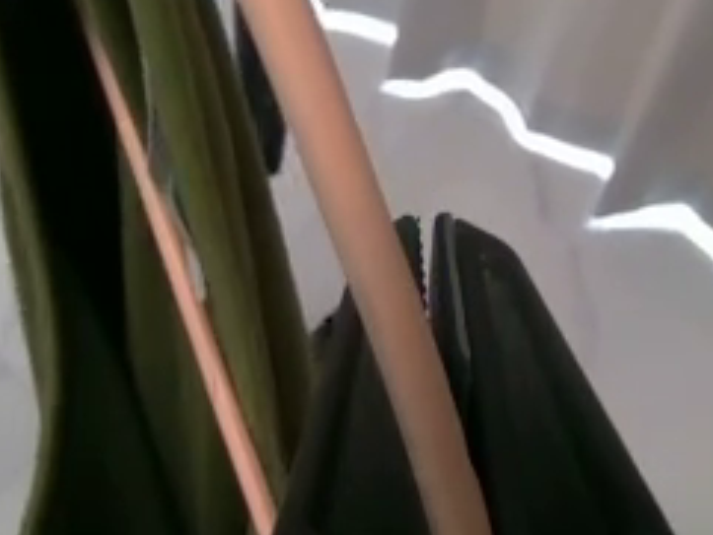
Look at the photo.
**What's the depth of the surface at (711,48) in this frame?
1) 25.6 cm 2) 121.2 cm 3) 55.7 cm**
2)

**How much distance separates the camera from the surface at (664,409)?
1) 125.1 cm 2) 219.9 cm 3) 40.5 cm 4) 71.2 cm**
1)

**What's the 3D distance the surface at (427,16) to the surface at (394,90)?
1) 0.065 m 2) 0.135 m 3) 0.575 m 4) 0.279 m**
2)

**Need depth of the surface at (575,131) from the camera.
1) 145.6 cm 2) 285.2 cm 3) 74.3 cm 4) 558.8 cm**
1)

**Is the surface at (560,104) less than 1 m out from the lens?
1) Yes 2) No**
2)

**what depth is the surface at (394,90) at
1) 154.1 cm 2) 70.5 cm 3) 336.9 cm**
1)

